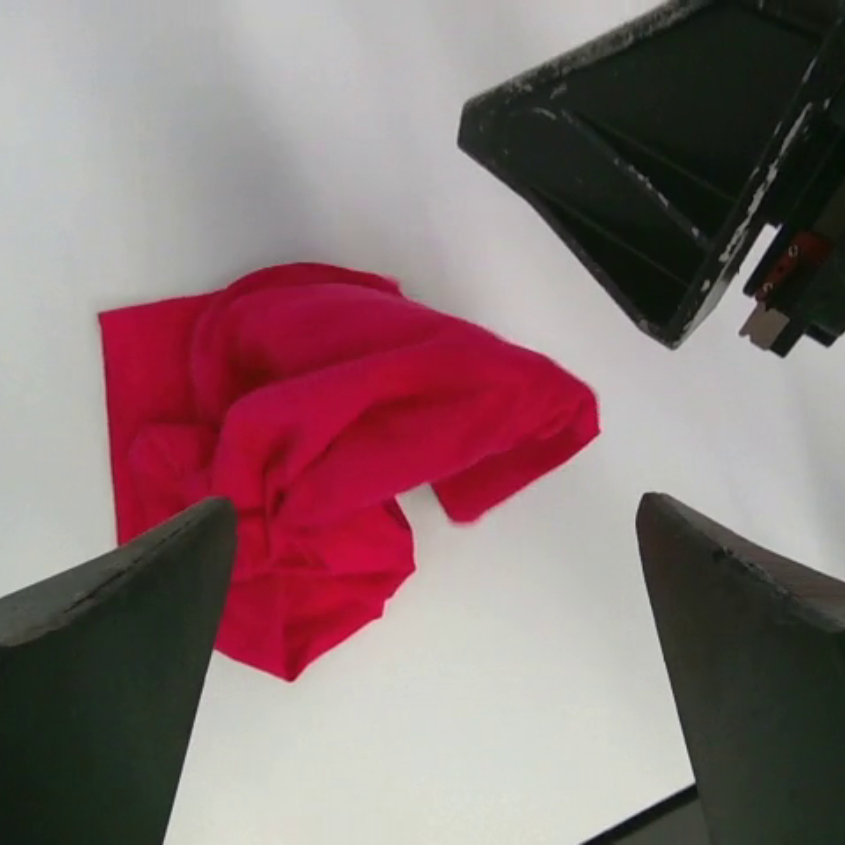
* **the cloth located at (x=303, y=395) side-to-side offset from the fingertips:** left: 7.2 cm
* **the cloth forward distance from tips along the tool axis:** 16.2 cm
